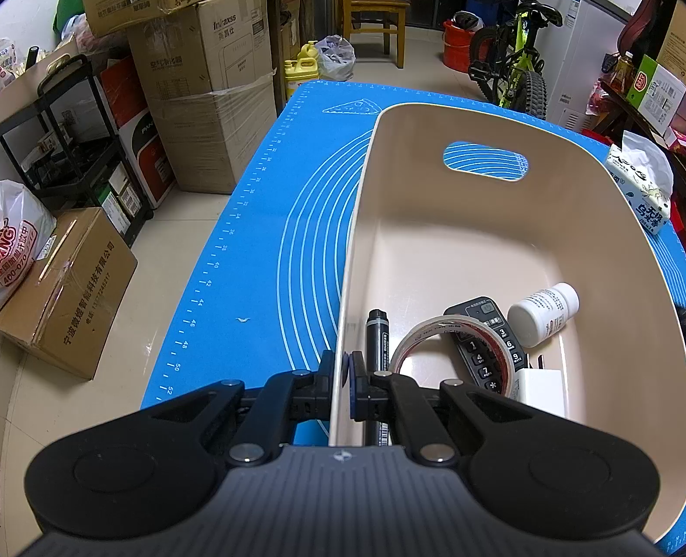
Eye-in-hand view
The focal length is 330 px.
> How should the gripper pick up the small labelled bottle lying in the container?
Close the fingers gently around the body of the bottle and lift it straight up, so that it neither rolls nor is crushed.
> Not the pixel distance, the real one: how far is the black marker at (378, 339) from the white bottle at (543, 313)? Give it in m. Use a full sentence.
The black marker at (378, 339) and the white bottle at (543, 313) sit about 0.129 m from each other.
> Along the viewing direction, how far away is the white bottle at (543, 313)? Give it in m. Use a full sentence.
The white bottle at (543, 313) has a depth from the camera of 0.212 m.
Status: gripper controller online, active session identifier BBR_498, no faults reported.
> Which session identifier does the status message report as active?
BBR_498
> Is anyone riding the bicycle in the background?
No, nobody is riding it.
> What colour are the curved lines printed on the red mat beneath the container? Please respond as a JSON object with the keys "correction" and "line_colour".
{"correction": "The mat is blue, not red.", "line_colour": "white"}
